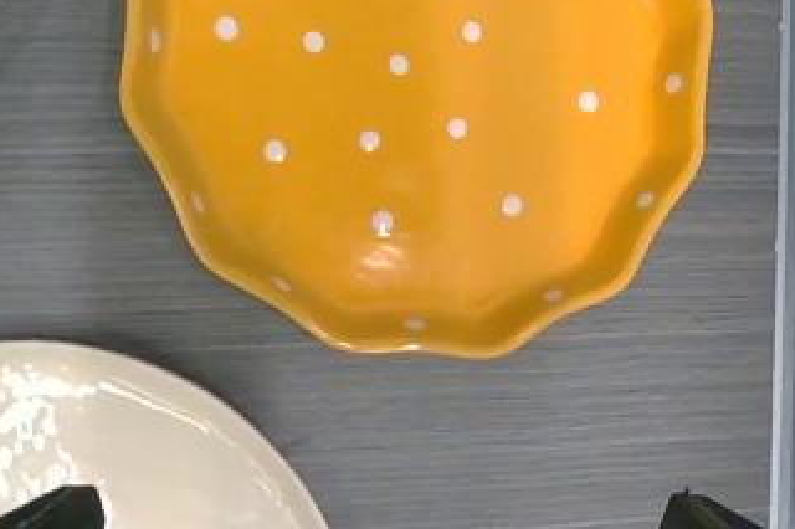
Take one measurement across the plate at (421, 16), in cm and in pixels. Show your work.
True size: about 19.2 cm
Opposite edges: (122, 75), (704, 75)
Apparent size = 704 - 122 = 582 px
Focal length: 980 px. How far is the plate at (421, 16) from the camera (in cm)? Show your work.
Distance from the camera = focal length * true size / apparent size = 980 * 19.2 / 582 = 32.3 cm
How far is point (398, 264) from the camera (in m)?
0.33
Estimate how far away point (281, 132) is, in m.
0.31
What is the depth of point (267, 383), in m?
0.33
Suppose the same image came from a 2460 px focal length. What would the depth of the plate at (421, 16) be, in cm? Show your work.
Distance from the camera = focal length * true size / apparent size = 2460 * 19.2 / 582 = 81.2 cm
